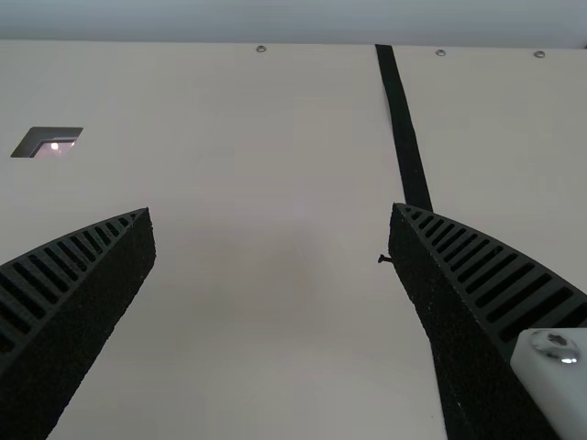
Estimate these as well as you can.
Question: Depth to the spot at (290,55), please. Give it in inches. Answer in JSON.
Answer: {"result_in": 20.1}

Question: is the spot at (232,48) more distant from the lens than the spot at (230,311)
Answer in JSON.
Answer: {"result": true}

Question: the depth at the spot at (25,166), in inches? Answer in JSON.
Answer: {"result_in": 15.0}

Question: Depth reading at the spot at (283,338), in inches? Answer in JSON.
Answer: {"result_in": 10.6}

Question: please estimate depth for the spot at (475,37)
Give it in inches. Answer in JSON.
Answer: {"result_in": 21.9}

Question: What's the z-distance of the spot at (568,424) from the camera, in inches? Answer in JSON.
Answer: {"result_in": 2.1}

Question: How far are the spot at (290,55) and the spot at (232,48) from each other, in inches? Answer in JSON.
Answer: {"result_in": 3.5}

